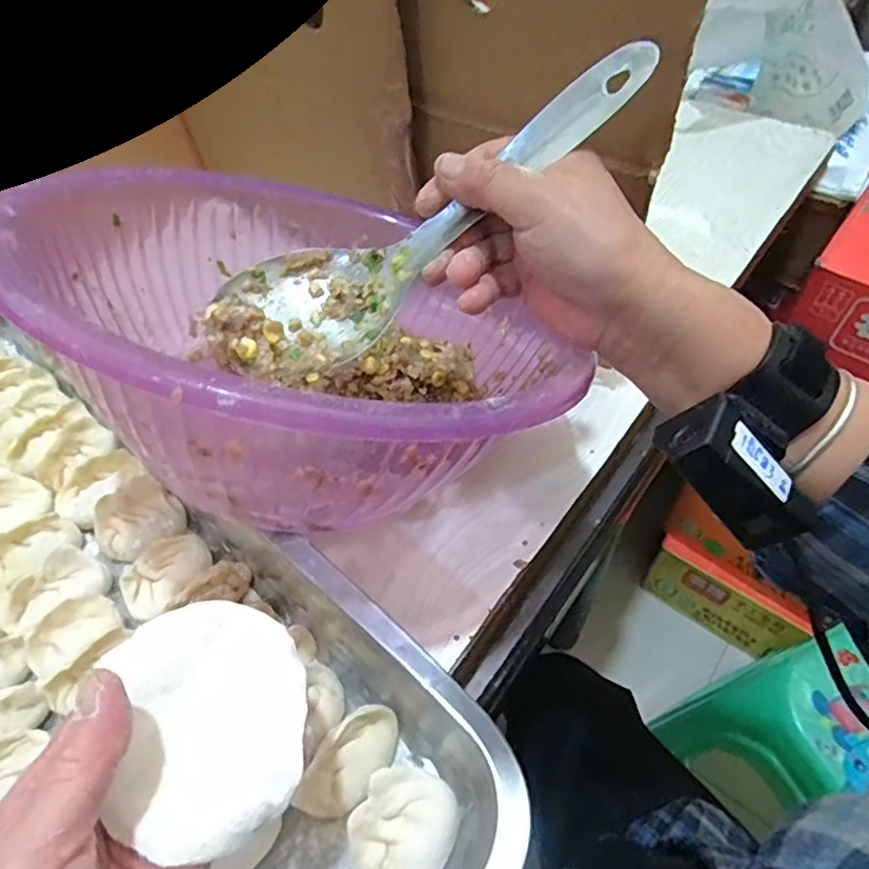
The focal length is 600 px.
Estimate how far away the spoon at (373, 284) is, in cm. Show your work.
Edges: (216, 304), (657, 45)
Physical size across the view ≈ 23.8 cm
Size in pixels = √((657 - 216)² + (304 - 45)²) = 511 px
Depth = focal length × physical size / size in pixels = 600 × 23.8 / 511 = 27.9 cm
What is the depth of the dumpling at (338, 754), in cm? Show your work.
Edges: (390, 708), (307, 814)
Physical size across the view ≈ 6.6 cm
Size in pixels = √((390 - 307)² + (814 - 708)²) = 135 px
Depth = focal length × physical size / size in pixels = 600 × 6.6 / 135 = 29.3 cm
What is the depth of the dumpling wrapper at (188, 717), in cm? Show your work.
Edges: (201, 601), (201, 863)
Physical size across the view ≈ 9.6 cm
Size in pixels = 863 - 601 = 262 px
Depth = focal length × physical size / size in pixels = 600 × 9.6 / 262 = 22.0 cm
